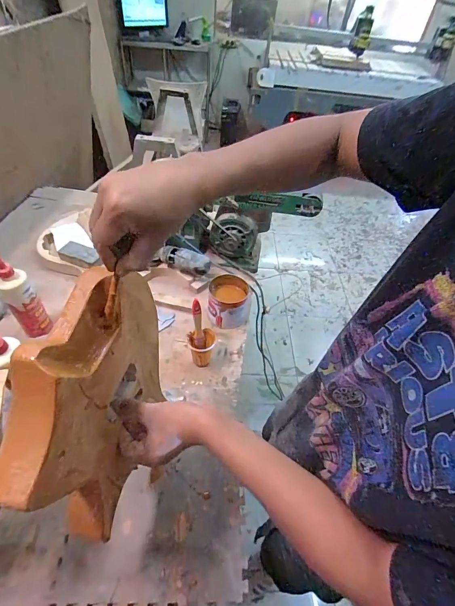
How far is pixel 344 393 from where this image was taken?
1.242 feet

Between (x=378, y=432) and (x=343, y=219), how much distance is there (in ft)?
7.78

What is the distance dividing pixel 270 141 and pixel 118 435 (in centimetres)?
40.6

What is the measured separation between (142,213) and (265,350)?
1341mm

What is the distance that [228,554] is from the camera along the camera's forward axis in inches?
21.70

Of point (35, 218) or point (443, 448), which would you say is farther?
point (35, 218)

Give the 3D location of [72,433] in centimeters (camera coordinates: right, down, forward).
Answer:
(-15.4, 13.0, 32.0)

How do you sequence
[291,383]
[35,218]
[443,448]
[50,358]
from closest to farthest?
[443,448] < [50,358] < [35,218] < [291,383]

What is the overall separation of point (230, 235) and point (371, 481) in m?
0.73

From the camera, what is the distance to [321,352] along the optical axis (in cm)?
166.4

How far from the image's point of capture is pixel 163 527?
56.5 cm

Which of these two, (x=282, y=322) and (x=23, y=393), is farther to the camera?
(x=282, y=322)

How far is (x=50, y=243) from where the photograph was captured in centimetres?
98.5

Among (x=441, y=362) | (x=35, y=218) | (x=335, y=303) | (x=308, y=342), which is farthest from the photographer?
(x=335, y=303)

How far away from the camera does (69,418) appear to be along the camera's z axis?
0.31 m

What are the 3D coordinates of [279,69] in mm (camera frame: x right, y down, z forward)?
(382, -1706, 2350)

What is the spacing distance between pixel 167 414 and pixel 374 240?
7.653 feet

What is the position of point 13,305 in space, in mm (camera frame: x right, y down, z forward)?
(-564, 7, 848)

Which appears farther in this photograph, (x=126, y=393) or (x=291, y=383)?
(x=291, y=383)

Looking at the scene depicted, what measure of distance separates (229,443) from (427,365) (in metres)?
0.24

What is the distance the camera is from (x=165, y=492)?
23.45 inches

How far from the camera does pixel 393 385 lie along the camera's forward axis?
0.32 meters

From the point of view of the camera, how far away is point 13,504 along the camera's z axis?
0.870ft
